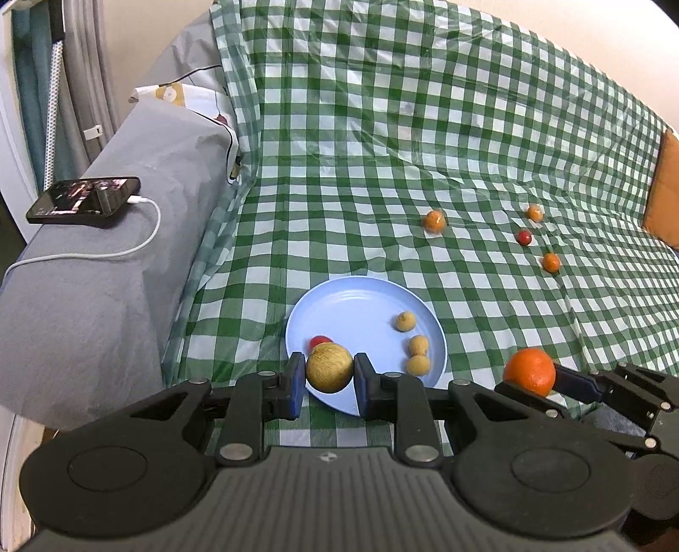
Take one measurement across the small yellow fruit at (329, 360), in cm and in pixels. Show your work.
True size ≈ 2.2 cm
Endpoints: (329, 342), (329, 392)
Apparent size = 392 − 342 = 50 px
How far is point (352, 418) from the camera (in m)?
0.319
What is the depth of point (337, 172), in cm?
62.4
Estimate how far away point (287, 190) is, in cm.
57.9
